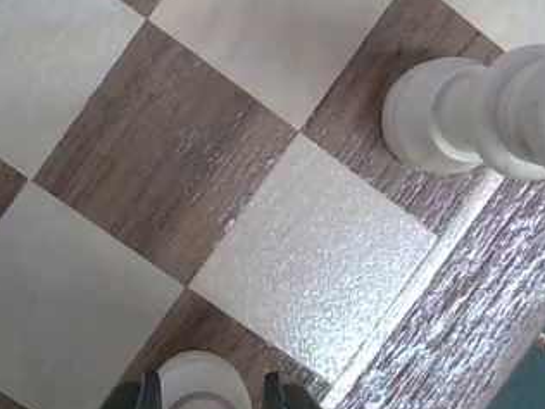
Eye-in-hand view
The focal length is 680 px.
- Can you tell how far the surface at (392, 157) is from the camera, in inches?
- about 4.4 in
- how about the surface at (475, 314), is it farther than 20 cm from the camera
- no
